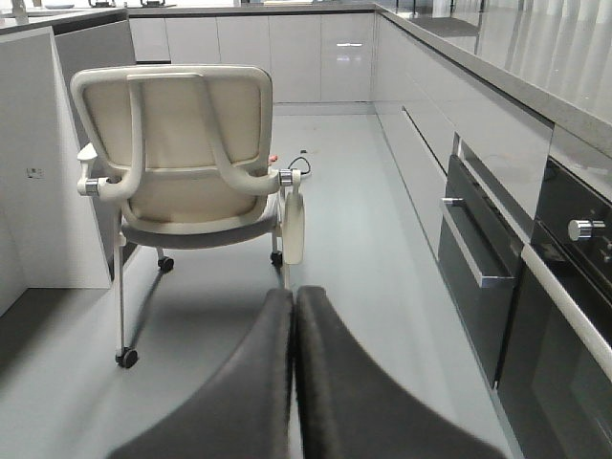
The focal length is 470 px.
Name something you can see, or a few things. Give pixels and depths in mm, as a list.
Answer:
- cream plastic wheeled chair (190, 162): 1093 mm

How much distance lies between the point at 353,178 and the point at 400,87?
0.55m

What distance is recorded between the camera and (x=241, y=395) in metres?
0.07

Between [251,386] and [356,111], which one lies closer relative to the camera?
[251,386]

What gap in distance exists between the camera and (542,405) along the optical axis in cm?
88.3

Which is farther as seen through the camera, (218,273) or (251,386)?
(218,273)

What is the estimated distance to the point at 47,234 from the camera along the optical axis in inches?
64.63

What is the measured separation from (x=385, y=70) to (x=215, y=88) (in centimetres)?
225.2

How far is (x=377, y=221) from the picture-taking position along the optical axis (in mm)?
2171

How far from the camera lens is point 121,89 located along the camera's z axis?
38.57 inches

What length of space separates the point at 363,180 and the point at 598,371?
1.98 m

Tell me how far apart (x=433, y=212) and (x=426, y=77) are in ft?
1.65

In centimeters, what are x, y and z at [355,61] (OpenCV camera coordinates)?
(46.7, -115.5, 374.1)

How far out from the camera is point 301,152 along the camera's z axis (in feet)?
10.14

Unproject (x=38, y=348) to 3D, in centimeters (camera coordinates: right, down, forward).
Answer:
(-78.4, 42.9, 145.6)

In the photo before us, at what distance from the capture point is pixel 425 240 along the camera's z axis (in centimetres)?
198.8

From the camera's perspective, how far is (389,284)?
5.614 ft

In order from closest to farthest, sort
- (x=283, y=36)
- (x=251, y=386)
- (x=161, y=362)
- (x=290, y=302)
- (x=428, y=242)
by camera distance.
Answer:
(x=251, y=386)
(x=290, y=302)
(x=161, y=362)
(x=428, y=242)
(x=283, y=36)
